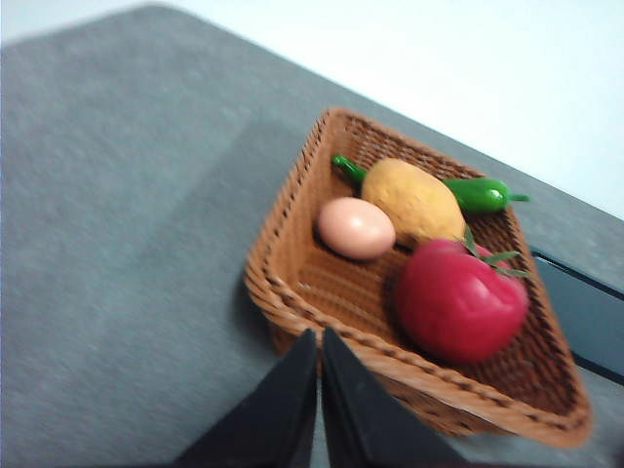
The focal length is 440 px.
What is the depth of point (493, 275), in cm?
25.5
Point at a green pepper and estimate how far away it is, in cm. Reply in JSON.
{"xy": [476, 193], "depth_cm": 39.5}
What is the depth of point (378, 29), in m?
0.65
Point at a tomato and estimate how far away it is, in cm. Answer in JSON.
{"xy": [459, 303], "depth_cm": 24.6}
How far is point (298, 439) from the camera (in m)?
0.09
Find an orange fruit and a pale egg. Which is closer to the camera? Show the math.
Orange fruit: pixel (413, 199), depth ≈ 34.2 cm
Pale egg: pixel (356, 226), depth ≈ 31.0 cm
Depths: 31.0 < 34.2
Closer to the camera: pale egg
